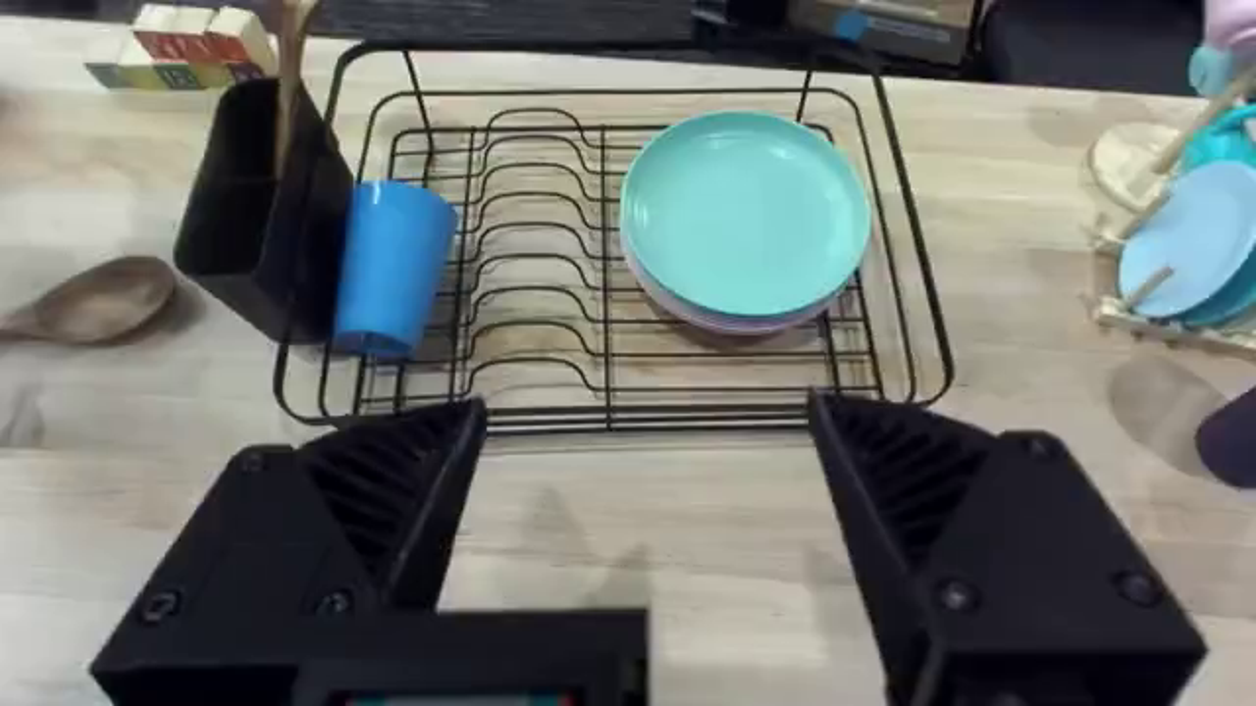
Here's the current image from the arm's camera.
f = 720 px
In reality, the blue cup near 403,222 is 6.3 centimetres wide.
The real-world distance between the blue cup near 403,222 and the teal plate near 742,199 is approximately 24.0 centimetres.
In reality, the teal plate near 742,199 is 17.4 centimetres wide.
